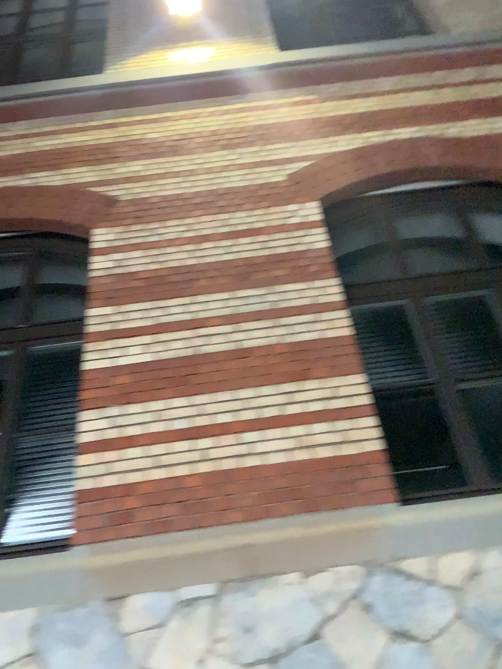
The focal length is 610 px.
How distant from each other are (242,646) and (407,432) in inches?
63.2

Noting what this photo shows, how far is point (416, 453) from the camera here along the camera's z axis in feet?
11.7

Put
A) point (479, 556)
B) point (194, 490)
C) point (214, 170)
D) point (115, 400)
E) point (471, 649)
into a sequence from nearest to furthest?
point (471, 649), point (479, 556), point (194, 490), point (115, 400), point (214, 170)

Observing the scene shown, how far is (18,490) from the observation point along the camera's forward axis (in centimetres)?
361

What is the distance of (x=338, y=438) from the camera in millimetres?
3370

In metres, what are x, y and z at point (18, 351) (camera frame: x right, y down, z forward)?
(-1.60, 0.12, 4.24)

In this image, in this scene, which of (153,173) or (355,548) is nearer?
(355,548)

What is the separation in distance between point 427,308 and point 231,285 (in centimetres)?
139

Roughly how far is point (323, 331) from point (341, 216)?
4.28ft

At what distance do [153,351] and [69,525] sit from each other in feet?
3.64

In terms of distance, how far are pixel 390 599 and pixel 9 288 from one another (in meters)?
3.37

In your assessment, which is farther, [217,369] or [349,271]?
[349,271]

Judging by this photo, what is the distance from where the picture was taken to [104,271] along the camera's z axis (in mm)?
4238

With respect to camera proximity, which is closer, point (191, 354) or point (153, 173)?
point (191, 354)

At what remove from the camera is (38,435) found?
148 inches

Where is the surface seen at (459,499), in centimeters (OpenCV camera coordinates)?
(105, 83, 308)

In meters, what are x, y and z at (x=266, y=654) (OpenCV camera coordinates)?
(0.07, 1.37, 2.64)

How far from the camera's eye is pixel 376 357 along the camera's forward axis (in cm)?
408

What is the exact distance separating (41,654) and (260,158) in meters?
3.75

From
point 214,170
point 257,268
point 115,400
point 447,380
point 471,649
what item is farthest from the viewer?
point 214,170

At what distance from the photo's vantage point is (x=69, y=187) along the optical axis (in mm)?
4827

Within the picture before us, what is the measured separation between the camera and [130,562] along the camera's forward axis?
2.92 m

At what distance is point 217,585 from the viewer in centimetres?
282
